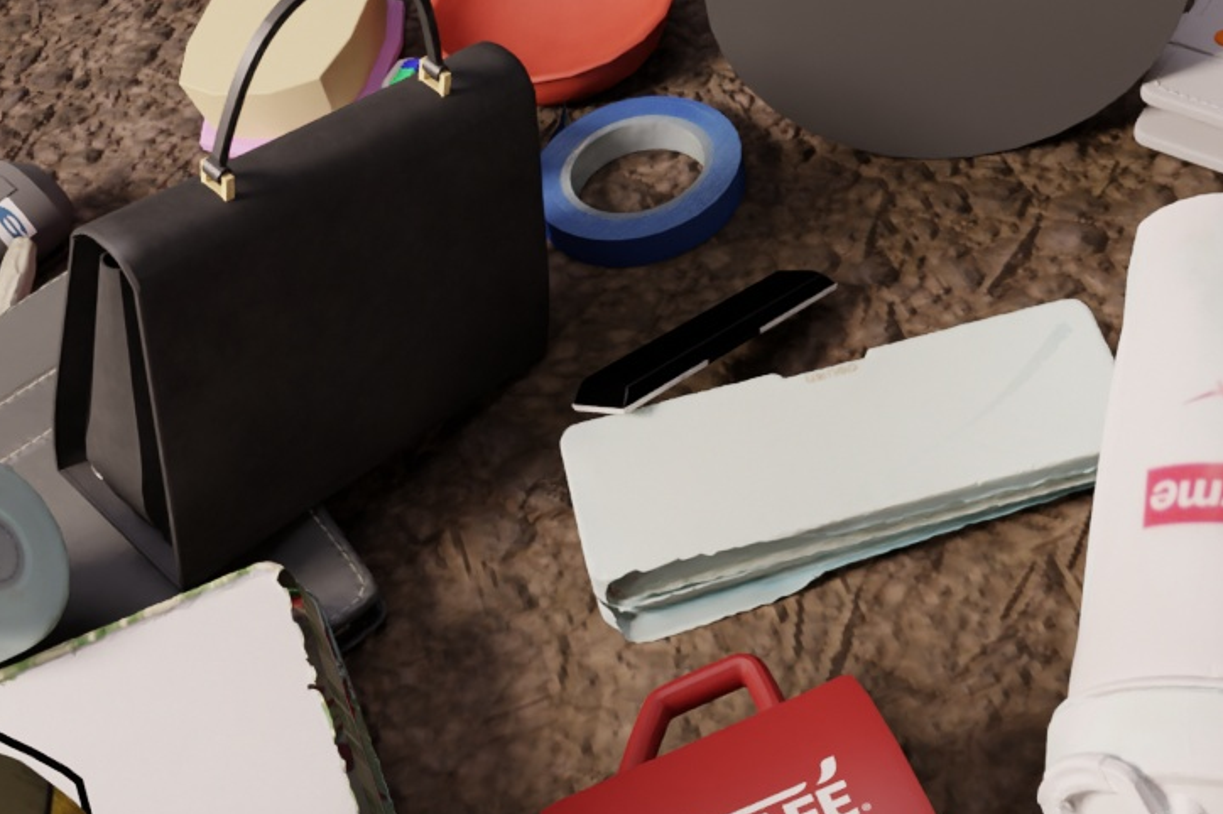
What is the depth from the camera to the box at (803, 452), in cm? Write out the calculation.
Opposite edges: (579, 540), (1107, 393)
Physical size across the view ~ 19.3 cm
Size in the image = sqrt((1107 - 579)**2 + (540 - 393)**2) = 548 px
Focal length ~ 1550 px
Distance = focal length * physical size / size in the image = 1550 * 19.3 / 548 = 54.6 cm
